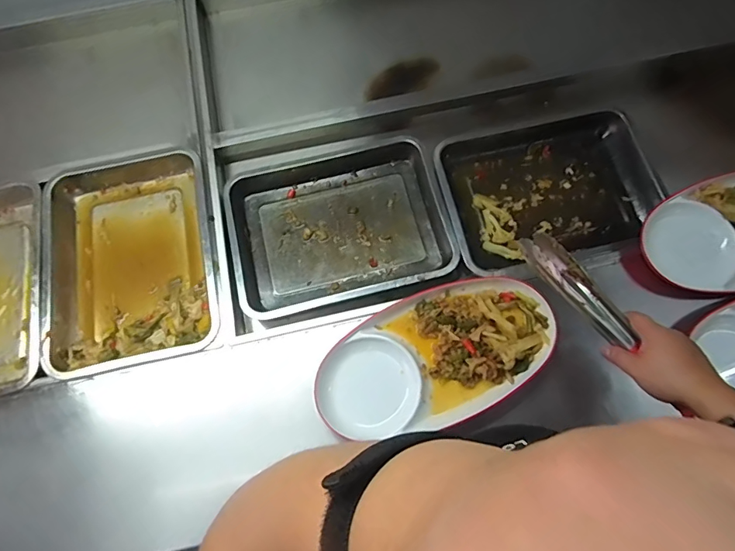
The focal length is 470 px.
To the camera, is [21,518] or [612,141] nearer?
[21,518]

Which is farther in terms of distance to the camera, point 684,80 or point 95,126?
point 95,126

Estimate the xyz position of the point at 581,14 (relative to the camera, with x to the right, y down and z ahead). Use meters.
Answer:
(0.517, -0.633, 1.115)

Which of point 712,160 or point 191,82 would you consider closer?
point 191,82

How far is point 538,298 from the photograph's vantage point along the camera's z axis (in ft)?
2.210

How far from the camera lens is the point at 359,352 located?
659mm

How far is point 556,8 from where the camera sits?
114.4 cm

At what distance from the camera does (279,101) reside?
1.023 m

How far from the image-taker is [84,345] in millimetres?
742

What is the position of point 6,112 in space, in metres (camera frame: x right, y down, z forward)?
(-0.825, -0.373, 1.093)

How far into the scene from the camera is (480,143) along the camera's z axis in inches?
32.91

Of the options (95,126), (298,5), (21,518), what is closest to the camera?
(21,518)

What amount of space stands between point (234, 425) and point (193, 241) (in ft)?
1.029

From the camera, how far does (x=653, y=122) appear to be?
1014 millimetres

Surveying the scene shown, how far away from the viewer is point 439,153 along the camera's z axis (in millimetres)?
799

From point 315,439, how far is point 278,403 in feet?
0.243

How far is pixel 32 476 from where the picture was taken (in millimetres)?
652

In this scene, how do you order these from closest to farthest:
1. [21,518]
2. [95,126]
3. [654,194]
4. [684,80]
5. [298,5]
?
[21,518] → [654,194] → [684,80] → [298,5] → [95,126]

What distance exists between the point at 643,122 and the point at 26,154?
4.706 ft

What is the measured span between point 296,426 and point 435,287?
0.935 ft

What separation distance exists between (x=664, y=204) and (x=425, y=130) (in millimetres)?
408

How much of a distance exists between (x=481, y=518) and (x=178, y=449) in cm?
64.6

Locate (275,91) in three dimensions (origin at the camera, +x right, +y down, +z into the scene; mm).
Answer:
(-199, -398, 1017)
